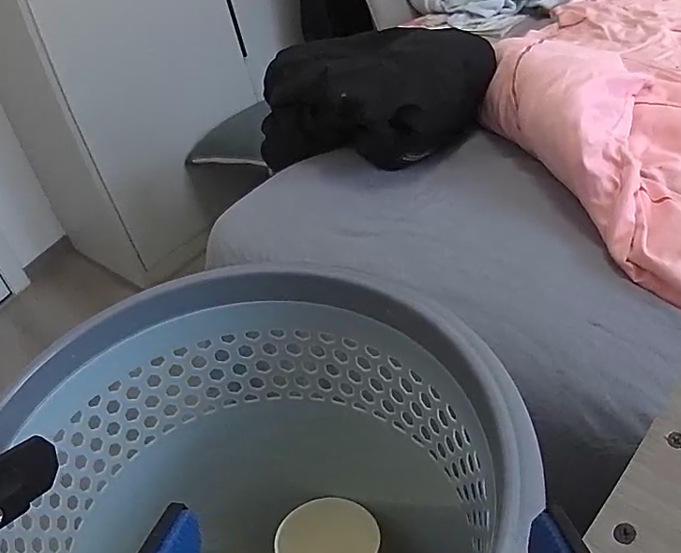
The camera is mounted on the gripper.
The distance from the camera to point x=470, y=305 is 0.49 meters.
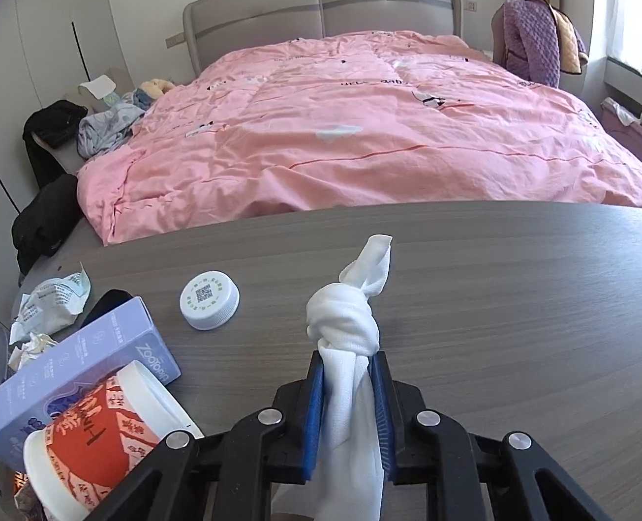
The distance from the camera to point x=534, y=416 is 0.11 meters.
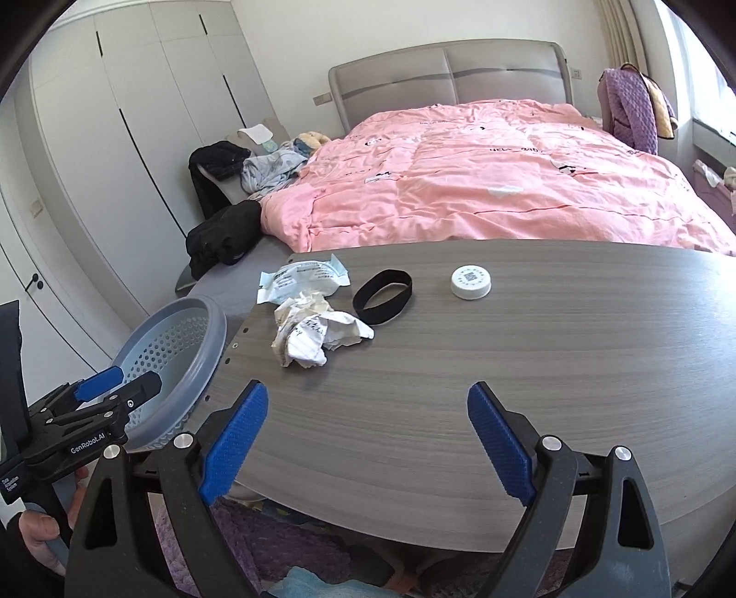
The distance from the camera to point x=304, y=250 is 0.65 meters.
